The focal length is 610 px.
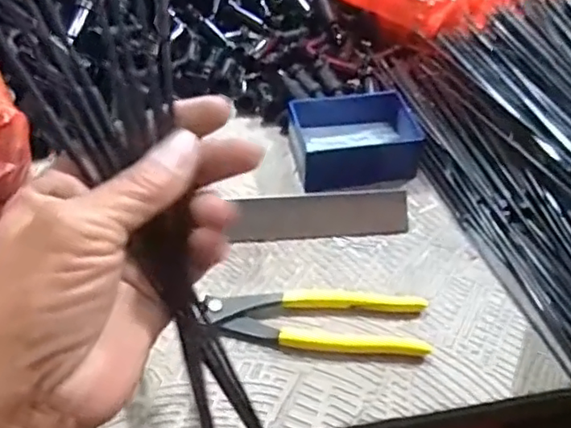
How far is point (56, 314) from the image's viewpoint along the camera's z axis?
188 millimetres

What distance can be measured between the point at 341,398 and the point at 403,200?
0.601 feet

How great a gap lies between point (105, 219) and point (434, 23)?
49.3cm

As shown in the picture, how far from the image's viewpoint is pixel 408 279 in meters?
0.479

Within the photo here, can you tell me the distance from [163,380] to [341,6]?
1.658 ft

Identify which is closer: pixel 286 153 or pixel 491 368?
pixel 491 368

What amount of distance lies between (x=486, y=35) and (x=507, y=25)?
0.022 meters

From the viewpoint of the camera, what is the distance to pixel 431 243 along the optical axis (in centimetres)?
50.4

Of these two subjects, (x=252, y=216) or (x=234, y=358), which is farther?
(x=252, y=216)

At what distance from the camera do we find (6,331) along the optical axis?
18.4cm

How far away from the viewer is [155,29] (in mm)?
651

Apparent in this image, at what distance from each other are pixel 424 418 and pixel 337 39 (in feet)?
1.497

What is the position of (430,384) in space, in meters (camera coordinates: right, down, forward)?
(0.100, 0.117, 0.410)

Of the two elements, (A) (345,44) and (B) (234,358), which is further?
(A) (345,44)

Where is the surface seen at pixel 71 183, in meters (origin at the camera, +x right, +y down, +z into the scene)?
(-0.075, -0.011, 0.224)

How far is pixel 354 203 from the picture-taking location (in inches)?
20.22

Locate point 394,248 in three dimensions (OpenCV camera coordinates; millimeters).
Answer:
(91, 29, 500)

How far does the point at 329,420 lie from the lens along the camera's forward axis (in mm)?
395

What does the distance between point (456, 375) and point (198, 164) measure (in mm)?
272

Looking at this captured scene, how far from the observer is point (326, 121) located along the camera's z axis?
0.566 metres

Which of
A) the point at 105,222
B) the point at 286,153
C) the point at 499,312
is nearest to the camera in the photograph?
the point at 105,222

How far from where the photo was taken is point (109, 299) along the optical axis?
200 millimetres

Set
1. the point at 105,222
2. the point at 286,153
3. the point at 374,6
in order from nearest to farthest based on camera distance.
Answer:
the point at 105,222, the point at 286,153, the point at 374,6
